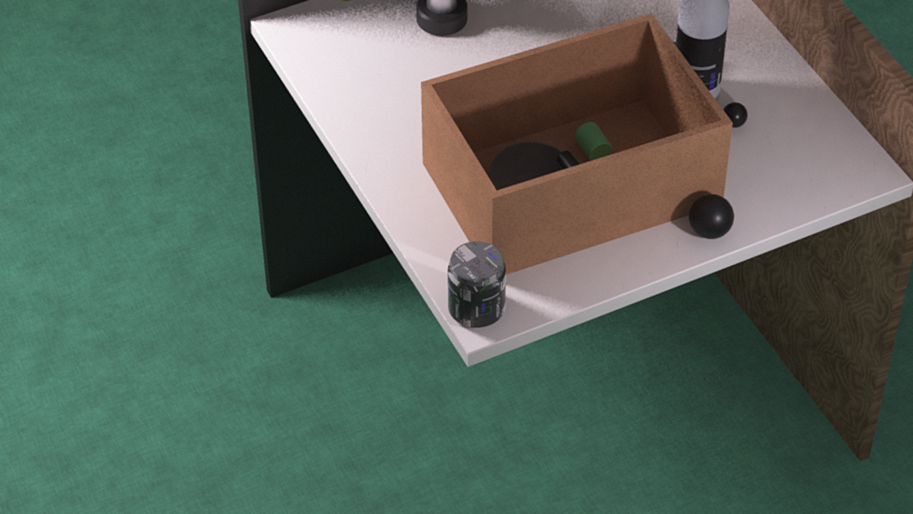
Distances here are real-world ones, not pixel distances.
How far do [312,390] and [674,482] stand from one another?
66.5cm

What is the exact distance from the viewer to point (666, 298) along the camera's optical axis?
163.54 inches

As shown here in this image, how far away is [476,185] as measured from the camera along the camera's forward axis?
10.514 feet

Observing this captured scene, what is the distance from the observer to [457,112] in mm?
3370

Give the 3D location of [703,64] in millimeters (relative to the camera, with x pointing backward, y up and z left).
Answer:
(-3438, 294, -378)

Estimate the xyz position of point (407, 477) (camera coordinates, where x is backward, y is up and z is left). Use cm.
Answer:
(-387.8, -38.0, 8.4)

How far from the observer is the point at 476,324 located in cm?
319.8

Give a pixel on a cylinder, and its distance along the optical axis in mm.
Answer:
(593, 141), 3408 mm

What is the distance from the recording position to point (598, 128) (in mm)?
3431

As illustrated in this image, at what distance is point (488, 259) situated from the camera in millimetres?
3160

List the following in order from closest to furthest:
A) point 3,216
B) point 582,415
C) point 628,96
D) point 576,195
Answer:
point 576,195 → point 628,96 → point 582,415 → point 3,216

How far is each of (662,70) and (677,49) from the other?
6.2 cm

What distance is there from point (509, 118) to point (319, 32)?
0.40 metres

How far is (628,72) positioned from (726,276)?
792mm

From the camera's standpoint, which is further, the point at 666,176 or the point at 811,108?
the point at 811,108

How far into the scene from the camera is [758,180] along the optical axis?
340.8 centimetres

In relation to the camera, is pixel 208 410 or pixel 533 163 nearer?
pixel 533 163

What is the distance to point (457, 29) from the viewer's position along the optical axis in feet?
11.90
